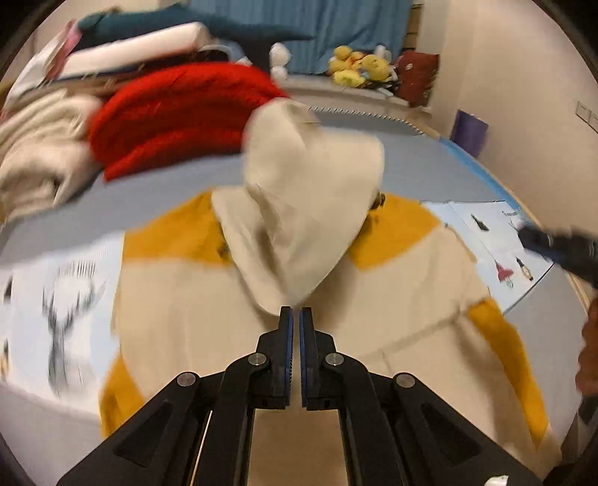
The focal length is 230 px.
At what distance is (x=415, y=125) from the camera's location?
3.331ft

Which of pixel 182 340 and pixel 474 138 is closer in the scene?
pixel 182 340

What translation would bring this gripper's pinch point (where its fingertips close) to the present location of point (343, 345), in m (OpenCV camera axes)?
(0.053, 0.071, 0.112)

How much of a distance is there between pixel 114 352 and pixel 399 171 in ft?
2.43

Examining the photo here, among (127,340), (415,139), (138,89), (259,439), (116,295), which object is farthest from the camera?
(415,139)

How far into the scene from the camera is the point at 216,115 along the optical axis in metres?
0.46

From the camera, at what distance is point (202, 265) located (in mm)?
280

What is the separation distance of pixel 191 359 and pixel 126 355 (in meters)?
0.08

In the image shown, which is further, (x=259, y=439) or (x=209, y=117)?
(x=209, y=117)

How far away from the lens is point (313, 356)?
0.08m

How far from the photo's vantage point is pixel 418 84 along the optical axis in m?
0.88

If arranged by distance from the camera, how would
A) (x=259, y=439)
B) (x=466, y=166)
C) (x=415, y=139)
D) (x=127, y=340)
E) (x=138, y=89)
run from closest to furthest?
(x=259, y=439) < (x=127, y=340) < (x=138, y=89) < (x=466, y=166) < (x=415, y=139)

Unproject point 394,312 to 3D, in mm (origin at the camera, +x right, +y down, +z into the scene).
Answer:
(127, 78, 274)

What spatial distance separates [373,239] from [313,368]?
299 millimetres

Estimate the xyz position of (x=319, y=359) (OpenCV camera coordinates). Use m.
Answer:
(0.008, 0.038, 0.076)

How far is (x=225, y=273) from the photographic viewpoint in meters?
0.28

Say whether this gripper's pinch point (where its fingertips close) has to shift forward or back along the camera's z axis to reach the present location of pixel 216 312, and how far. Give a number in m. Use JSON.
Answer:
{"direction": "forward", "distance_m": 0.122}

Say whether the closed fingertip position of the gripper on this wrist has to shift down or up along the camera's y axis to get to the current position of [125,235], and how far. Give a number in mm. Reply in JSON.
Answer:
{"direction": "up", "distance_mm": 64}

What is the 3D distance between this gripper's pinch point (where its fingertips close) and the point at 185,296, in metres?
0.18

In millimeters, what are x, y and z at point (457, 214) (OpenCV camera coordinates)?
(409, -100, 475)

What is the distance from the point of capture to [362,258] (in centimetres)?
31.5

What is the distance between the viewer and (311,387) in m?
0.07

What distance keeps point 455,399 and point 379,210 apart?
0.34 m

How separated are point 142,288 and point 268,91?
50.8 cm

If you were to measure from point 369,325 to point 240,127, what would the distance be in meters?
0.53

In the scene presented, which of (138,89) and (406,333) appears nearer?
(406,333)

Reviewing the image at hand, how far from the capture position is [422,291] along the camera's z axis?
0.951ft
